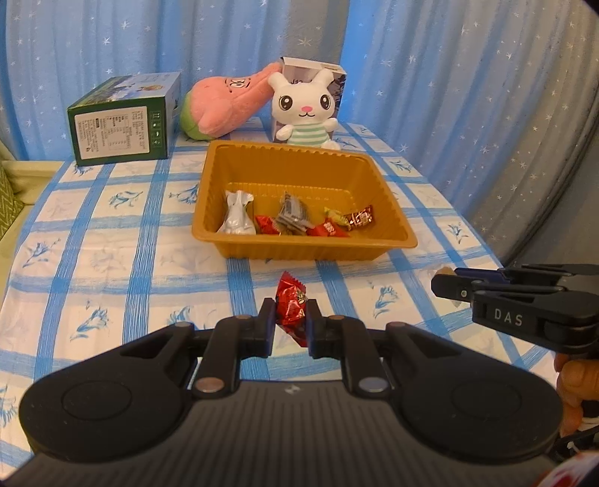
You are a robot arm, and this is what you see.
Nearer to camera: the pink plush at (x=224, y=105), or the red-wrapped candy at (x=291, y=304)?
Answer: the red-wrapped candy
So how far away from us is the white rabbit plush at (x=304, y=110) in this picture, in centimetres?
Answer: 48.7 centimetres
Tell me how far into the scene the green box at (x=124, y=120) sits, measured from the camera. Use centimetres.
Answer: 41.0 centimetres
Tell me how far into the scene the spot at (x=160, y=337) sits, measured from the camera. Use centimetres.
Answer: 8.2 centimetres
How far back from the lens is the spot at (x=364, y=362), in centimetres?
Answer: 7.0 centimetres
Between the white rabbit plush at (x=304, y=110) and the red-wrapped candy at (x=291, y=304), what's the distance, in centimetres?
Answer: 43.3 centimetres
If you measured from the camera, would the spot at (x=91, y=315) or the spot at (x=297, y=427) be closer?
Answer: the spot at (x=297, y=427)
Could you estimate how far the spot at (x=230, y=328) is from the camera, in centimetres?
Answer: 9.1 centimetres
